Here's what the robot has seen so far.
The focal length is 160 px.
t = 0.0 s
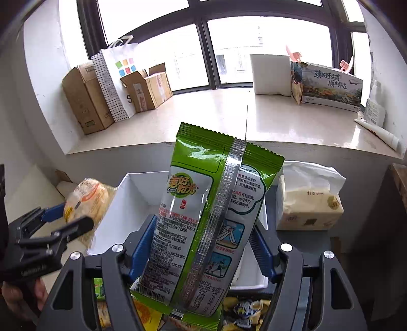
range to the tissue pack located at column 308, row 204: 231 mm.
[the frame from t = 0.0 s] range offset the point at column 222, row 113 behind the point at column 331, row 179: 257 mm.
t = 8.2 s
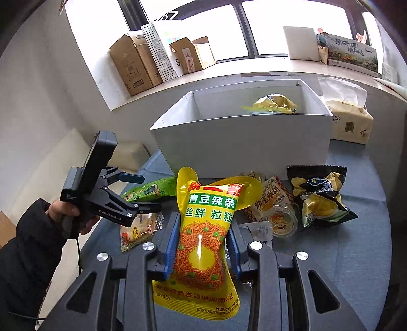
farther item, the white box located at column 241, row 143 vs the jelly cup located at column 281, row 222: The white box.
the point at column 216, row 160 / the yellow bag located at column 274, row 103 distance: 154 mm.
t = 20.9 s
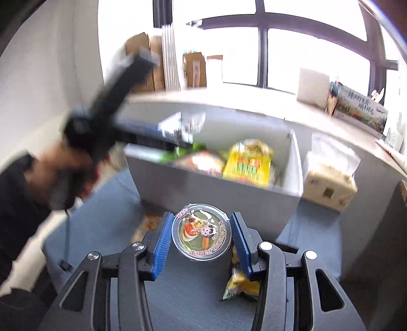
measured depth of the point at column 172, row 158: 312 mm.
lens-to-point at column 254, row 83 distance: 805 mm.
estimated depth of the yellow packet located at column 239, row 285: 156 mm.
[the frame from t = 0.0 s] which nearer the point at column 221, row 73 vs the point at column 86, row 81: The point at column 86, row 81.
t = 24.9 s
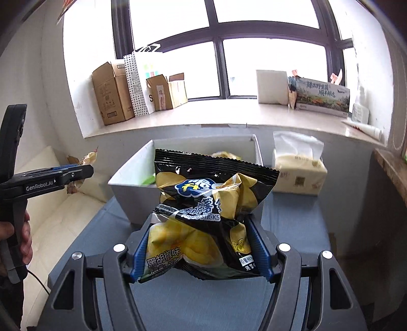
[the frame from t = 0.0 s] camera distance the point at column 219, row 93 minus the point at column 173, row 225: 564 mm.
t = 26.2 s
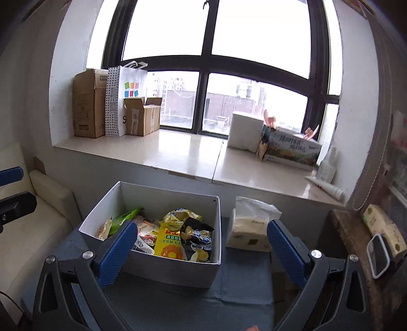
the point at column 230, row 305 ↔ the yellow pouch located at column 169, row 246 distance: 194 mm.
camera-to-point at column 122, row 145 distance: 647 mm.
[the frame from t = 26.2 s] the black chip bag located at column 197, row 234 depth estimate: 307 mm.
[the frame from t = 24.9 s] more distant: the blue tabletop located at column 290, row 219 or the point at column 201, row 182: The blue tabletop located at column 290, row 219.
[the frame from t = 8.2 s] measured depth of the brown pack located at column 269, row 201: 201 mm.
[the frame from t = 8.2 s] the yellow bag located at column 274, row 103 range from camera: 242 mm.
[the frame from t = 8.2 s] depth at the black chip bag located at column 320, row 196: 152 mm.
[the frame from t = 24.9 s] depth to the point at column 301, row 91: 507 mm.
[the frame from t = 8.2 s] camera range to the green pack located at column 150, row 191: 280 mm.
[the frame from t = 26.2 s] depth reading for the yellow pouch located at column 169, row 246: 308 mm.
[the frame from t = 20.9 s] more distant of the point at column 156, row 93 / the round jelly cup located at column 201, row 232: The point at column 156, row 93.
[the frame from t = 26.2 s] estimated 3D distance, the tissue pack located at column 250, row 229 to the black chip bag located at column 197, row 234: 150 mm.
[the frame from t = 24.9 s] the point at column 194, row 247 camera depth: 83 mm.
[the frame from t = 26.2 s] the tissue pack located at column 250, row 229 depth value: 371 mm.
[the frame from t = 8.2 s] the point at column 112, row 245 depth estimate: 249 mm.
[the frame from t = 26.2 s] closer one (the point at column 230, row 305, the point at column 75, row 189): The point at column 230, row 305.
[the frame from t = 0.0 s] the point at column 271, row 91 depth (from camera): 522 mm.
